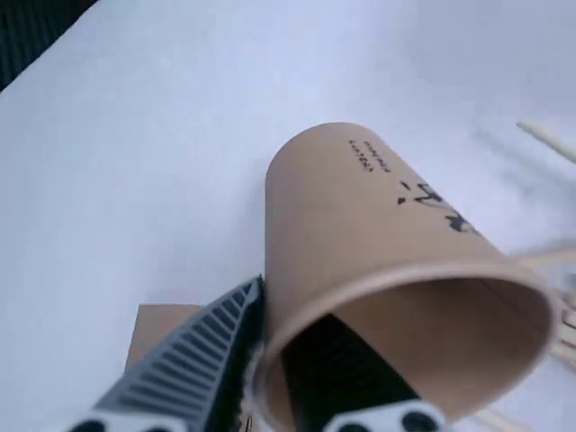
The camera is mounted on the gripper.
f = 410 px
### For the log: distance between the spot at x=450, y=113 and the spot at x=104, y=378?
[A] 153 mm [B] 91 mm [C] 255 mm
C

### Compute the depth of the spot at x=9, y=250 in camera coordinates.
[A] 478 mm [B] 217 mm [C] 322 mm [D] 146 mm
C

### Depth check: which is nearer the camera, the spot at x=218, y=307 or the spot at x=118, y=356?
[A] the spot at x=218, y=307 [B] the spot at x=118, y=356
A

### From the camera's viewpoint, is the spot at x=169, y=139 closer in than the spot at x=319, y=382?
[A] Yes [B] No
B

### the depth at the spot at x=450, y=113?
[A] 1171 mm [B] 345 mm [C] 187 mm [D] 635 mm
C

### What's the straight distance from the spot at x=118, y=356 over to the spot at x=9, y=250?
[A] 80 mm [B] 25 mm [C] 45 mm [D] 144 mm
D

